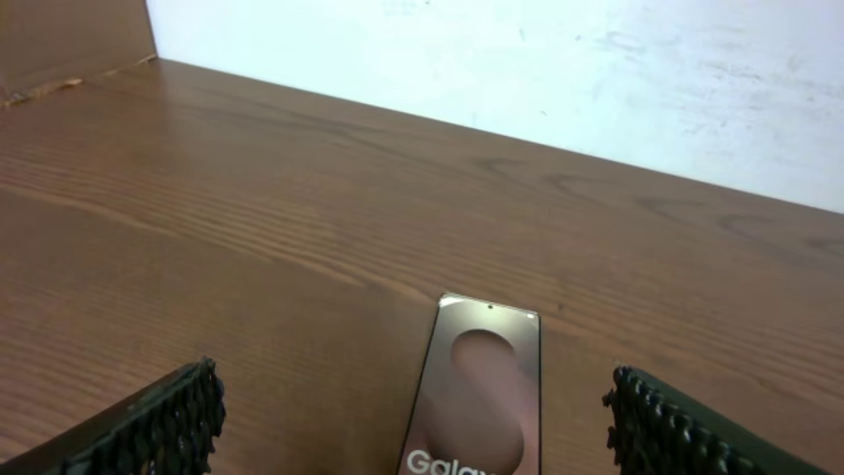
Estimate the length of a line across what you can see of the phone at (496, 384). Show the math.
Physical size ~ 7.9 cm
Edges: (418, 384), (540, 384)
Apparent size = 540 - 418 = 122 px
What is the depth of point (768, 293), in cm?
40.7
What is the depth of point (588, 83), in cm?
54.7
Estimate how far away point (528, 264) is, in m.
0.387
